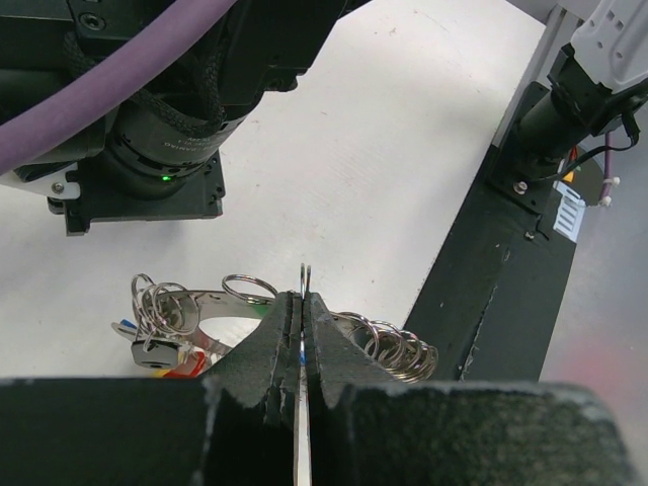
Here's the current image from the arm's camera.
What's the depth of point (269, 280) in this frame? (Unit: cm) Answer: About 36.4 centimeters from the camera.
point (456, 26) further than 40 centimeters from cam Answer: yes
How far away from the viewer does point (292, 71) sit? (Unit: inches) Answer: I'd estimate 5.8 inches.
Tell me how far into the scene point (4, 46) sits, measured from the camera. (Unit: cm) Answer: Approximately 12.6 centimeters.
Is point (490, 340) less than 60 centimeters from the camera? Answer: yes
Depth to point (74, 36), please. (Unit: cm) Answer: Looks like 13.3 centimeters.
